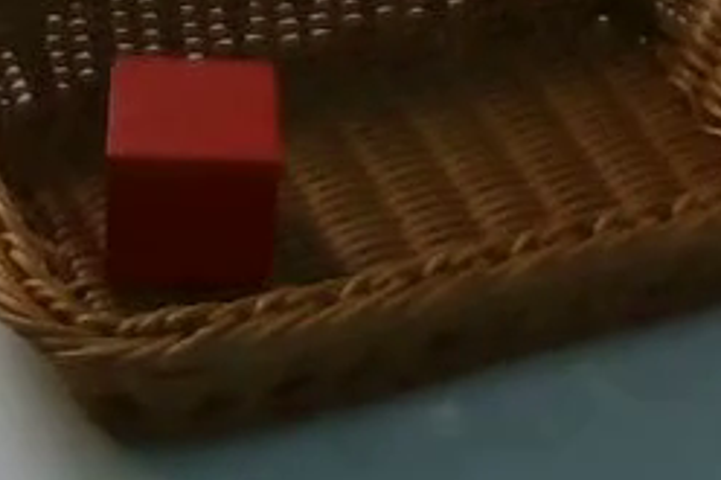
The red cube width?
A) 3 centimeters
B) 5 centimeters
B) 5 centimeters
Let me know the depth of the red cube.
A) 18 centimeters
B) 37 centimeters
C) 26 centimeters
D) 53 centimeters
D) 53 centimeters
